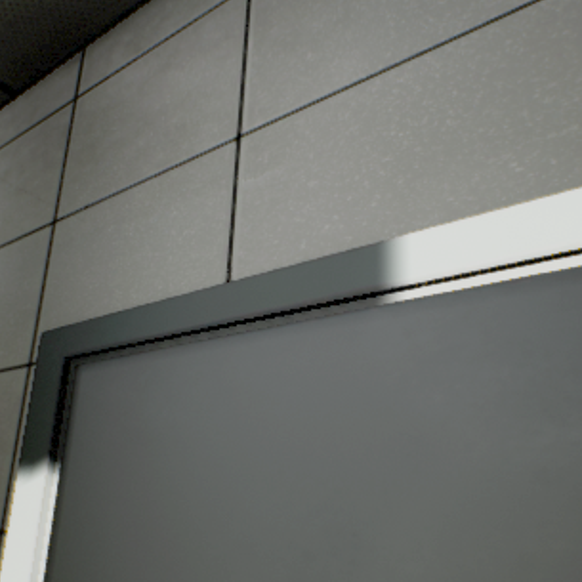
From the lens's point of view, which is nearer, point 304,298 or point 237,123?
point 304,298

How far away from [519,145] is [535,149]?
29 millimetres

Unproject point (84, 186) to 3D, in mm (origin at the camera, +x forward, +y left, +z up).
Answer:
(1959, 668, 333)

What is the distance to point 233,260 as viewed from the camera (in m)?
1.42

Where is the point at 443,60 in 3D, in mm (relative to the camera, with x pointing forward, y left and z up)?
(1238, -293, 445)

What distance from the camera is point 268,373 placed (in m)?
1.23

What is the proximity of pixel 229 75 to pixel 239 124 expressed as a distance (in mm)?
181

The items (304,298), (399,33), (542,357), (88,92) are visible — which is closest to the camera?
(542,357)

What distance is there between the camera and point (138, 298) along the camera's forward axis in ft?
5.25

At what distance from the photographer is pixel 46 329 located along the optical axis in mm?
1836

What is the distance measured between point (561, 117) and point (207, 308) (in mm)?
789

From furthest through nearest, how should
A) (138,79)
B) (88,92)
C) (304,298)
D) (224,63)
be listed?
(88,92) → (138,79) → (224,63) → (304,298)

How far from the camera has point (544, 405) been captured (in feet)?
2.95

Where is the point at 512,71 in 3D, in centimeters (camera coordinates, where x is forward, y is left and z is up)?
(114, -39, 39)

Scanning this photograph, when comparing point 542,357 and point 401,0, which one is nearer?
point 542,357

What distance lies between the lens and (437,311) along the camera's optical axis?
41.3 inches

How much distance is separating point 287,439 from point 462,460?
0.34m

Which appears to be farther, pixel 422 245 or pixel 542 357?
pixel 422 245

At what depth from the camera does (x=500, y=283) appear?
1000 mm

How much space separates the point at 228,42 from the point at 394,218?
0.84 meters

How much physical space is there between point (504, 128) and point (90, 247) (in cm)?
122

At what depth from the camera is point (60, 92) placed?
2288 mm

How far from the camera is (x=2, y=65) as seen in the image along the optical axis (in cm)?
234
